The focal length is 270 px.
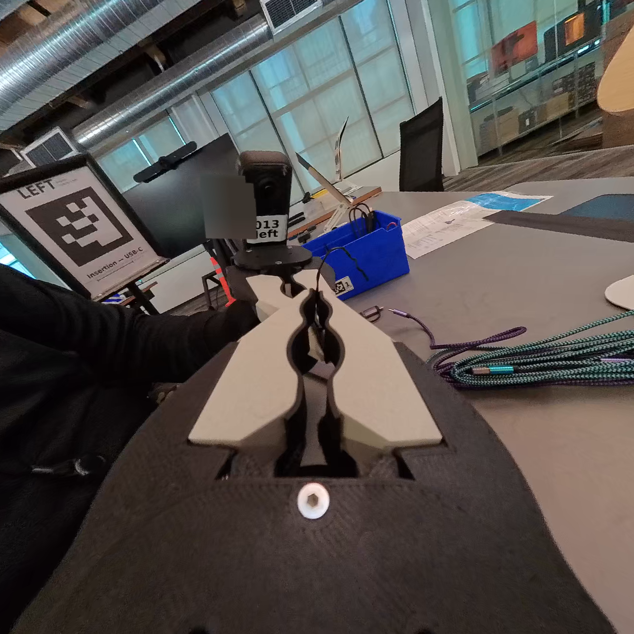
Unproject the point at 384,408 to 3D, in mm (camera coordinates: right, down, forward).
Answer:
(18, 25, 71)

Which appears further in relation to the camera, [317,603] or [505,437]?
[505,437]

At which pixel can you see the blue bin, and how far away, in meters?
(370, 257), 0.486 meters

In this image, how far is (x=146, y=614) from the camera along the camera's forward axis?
0.037 m

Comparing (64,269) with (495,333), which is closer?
(495,333)

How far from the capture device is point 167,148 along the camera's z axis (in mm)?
4389

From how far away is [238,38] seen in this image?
3379mm

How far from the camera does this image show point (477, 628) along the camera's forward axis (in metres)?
0.037

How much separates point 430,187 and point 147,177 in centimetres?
345.5

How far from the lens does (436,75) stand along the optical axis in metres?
3.958

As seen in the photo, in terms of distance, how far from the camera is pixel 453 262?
463 mm

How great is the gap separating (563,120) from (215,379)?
6319mm

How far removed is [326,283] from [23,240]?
817 millimetres

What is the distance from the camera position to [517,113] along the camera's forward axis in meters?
4.028

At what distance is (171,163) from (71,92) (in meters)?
1.376

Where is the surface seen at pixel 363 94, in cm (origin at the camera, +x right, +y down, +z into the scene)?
(76.4, -363.6, 434.9)

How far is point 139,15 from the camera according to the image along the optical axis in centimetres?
231.8

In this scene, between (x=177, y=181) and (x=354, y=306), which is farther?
(x=177, y=181)
